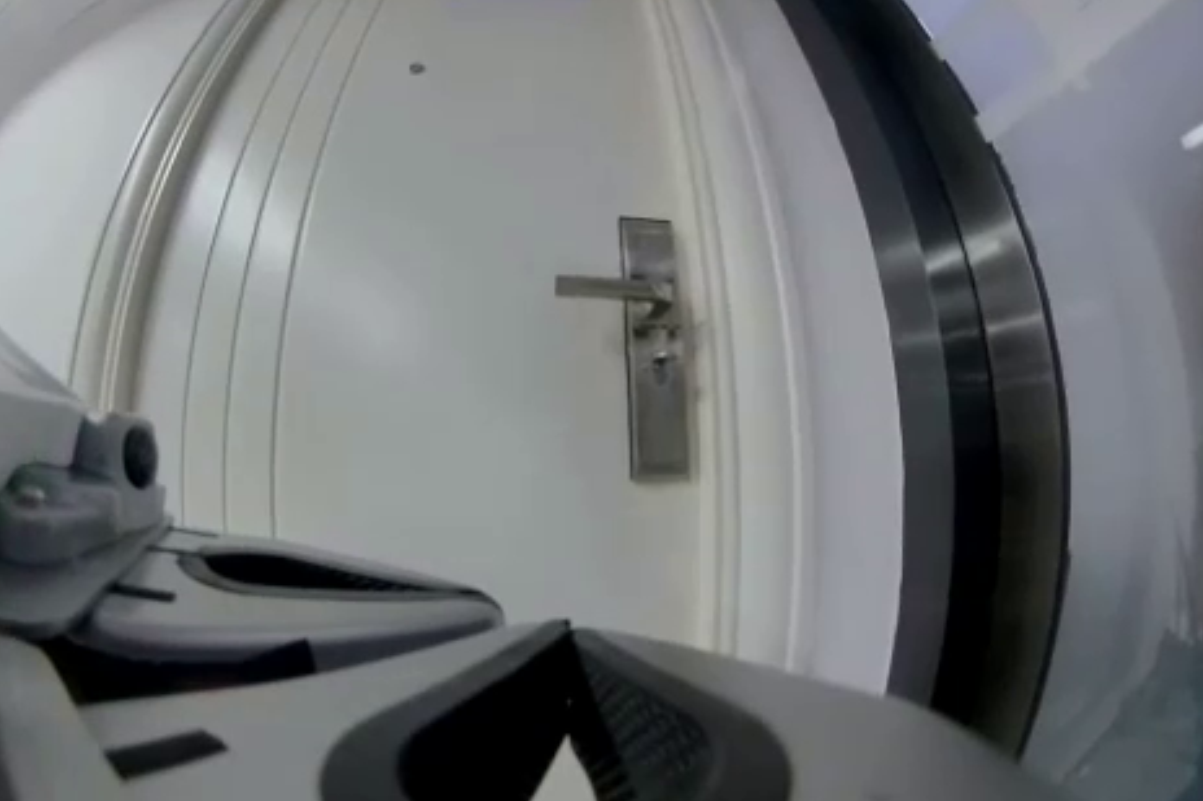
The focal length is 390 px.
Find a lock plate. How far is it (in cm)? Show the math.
Pixel: (649, 379)
Endpoints: (624, 350), (689, 345)
Size in the image = sqrt((689 - 624)^2 + (350 - 345)^2) = 65 px
Actual size ≈ 7.7 cm
Distance = focal length * actual size / size in the image = 390 * 7.7 / 65 = 46.2 cm
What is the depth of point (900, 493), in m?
0.427
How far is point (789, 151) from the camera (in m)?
0.461
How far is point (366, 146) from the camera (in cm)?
44.9
